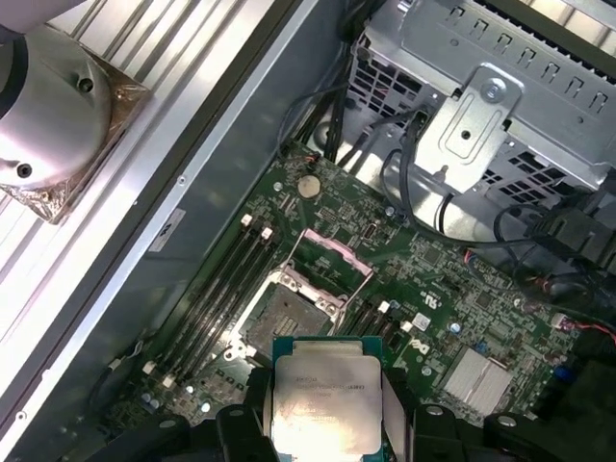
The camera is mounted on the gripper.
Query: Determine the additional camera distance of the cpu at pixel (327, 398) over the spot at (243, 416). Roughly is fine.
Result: 4 centimetres
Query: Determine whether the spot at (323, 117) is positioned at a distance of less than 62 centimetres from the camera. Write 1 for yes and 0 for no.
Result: 1
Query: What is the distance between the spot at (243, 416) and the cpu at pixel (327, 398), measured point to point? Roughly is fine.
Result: 5 centimetres
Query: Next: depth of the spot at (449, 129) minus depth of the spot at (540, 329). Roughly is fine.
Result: -7 centimetres
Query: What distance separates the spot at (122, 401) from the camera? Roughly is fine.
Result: 33 centimetres
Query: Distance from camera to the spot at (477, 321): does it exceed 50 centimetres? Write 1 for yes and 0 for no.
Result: 0
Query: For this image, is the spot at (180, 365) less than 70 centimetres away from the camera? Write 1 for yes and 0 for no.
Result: 1
